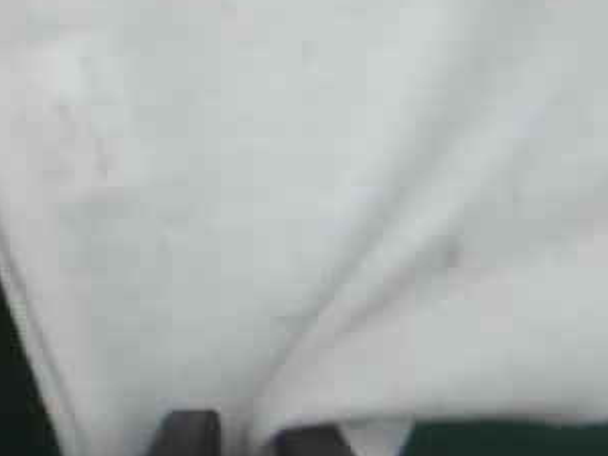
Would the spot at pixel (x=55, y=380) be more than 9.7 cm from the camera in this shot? Yes
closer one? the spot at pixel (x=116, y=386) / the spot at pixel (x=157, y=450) The spot at pixel (x=157, y=450)
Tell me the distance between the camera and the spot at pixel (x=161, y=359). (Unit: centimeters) 14.7 cm
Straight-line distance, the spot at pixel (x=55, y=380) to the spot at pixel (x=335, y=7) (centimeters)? 7.2 cm
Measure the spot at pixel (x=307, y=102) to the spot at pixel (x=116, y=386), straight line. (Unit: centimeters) 5.2 cm
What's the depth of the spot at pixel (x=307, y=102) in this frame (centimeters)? 15.7 cm
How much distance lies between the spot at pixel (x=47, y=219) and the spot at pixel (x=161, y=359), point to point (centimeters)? 2.7 cm
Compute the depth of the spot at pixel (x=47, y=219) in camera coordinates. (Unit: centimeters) 14.7 cm
